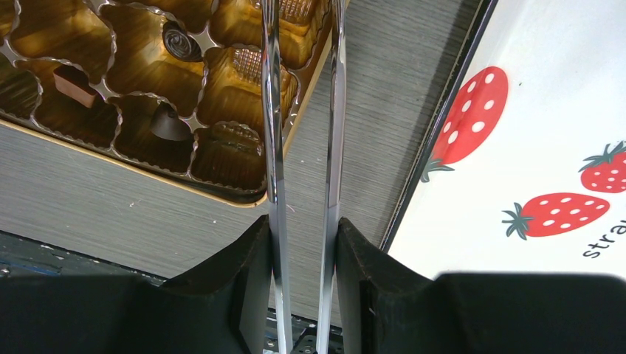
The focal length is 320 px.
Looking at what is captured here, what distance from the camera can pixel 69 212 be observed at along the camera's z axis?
31.3 cm

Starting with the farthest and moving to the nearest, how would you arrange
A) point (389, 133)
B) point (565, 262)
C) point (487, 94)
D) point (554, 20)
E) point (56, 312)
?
point (565, 262) → point (389, 133) → point (487, 94) → point (554, 20) → point (56, 312)

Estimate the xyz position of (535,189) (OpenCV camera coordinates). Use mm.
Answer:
(156, 6, 218)

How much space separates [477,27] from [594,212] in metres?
0.172

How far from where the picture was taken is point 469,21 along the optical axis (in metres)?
0.160

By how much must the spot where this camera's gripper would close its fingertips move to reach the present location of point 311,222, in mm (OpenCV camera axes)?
(5, 18, 126)

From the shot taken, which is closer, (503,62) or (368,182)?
(503,62)

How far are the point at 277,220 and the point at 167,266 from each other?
0.288 m

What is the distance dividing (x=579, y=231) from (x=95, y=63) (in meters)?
0.333

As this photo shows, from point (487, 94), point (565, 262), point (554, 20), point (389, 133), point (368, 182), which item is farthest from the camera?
point (565, 262)

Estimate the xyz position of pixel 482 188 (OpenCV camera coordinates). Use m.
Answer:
(0.122, 0.005, 0.223)

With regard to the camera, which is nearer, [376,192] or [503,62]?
[503,62]

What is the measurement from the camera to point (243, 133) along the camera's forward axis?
0.213 metres

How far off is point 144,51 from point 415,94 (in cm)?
15.2

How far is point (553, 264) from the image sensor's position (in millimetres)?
264

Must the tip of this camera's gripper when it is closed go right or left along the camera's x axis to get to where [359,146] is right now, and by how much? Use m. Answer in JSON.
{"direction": "right", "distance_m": 0.038}

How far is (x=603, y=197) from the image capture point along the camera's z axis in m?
0.214

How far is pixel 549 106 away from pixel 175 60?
0.214 m

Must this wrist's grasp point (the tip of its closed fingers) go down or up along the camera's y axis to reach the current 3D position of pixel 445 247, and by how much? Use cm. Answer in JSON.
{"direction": "down", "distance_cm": 3.8}

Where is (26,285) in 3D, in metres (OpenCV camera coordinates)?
(-0.030, 0.011, 0.034)

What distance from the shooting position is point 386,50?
17.5 cm

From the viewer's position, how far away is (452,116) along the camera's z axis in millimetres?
182

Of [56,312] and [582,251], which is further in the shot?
[582,251]

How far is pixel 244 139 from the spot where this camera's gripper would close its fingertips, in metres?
0.088

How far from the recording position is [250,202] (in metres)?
0.186

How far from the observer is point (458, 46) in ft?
0.553

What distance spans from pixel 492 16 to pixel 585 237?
193 millimetres
